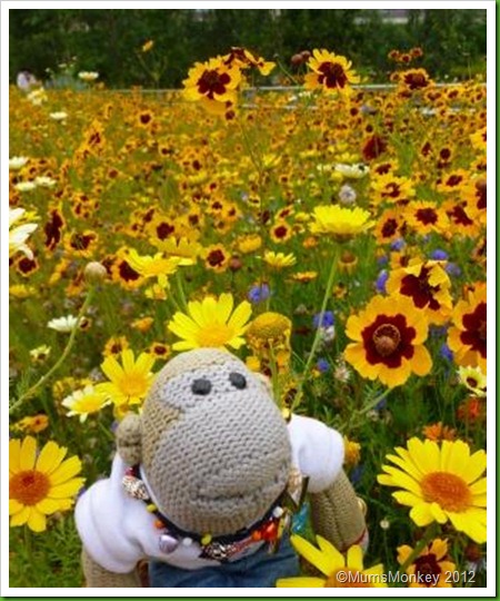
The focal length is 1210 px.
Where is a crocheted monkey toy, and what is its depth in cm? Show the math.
Pixel: (211, 484)
Edge pixels: (78, 529), (340, 440)
Size in pixels = sqrt((340 - 78)^2 + (529 - 440)^2) = 277 px
Real size ≈ 13.9 cm
Distance = focal length * real size / size in pixels = 1210 * 13.9 / 277 = 60.7 cm
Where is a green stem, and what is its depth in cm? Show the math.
Pixel: (319, 327)
Edge pixels: (292, 410), (338, 246)
Size in pixels = sqrt((338 - 292)^2 + (410 - 246)^2) = 170 px
Real size ≈ 9.5 cm
Distance = focal length * real size / size in pixels = 1210 * 9.5 / 170 = 67.6 cm
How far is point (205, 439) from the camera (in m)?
0.577
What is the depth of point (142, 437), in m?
0.606
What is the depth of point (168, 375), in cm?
60.5
